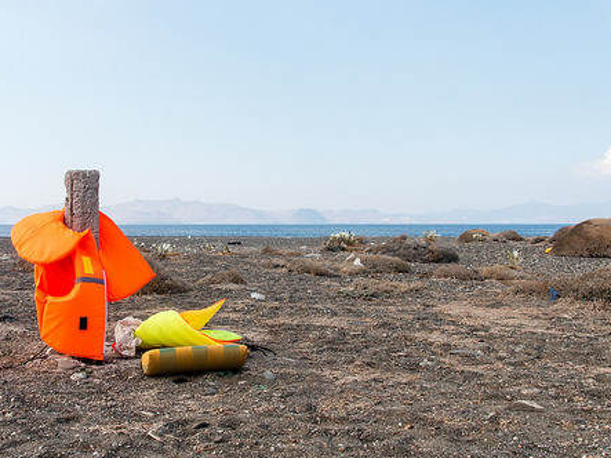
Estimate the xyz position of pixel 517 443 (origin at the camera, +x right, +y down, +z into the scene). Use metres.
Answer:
(1.18, 1.20, 3.31)

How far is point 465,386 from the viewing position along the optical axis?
14.5 ft

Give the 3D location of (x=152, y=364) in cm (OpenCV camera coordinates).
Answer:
(-118, 104, 444)

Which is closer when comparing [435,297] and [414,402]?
[414,402]

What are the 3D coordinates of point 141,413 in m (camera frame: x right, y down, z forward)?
(-1.05, 1.17, 3.68)

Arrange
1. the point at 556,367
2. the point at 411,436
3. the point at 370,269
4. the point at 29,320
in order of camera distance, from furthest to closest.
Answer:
the point at 370,269 > the point at 29,320 > the point at 556,367 > the point at 411,436

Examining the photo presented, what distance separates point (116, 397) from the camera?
3989mm

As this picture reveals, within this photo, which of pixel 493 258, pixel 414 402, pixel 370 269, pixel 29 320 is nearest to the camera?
pixel 414 402

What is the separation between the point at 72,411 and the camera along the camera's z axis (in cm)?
366

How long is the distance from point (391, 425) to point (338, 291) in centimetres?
603

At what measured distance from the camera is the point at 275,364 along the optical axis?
4975 mm

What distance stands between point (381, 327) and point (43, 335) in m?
3.72

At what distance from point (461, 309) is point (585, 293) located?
185 centimetres

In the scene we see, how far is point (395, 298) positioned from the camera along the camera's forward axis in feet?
29.9

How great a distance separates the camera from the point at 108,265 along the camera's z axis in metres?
5.09

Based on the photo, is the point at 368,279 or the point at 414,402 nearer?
the point at 414,402

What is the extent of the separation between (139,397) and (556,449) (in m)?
2.63

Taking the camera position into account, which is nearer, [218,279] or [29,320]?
[29,320]

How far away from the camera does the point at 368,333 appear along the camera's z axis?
6446 mm

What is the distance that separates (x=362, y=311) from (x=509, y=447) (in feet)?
15.4

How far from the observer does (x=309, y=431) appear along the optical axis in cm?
343

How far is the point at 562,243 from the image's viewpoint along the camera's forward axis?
17475 millimetres

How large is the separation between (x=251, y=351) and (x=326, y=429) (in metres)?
2.03
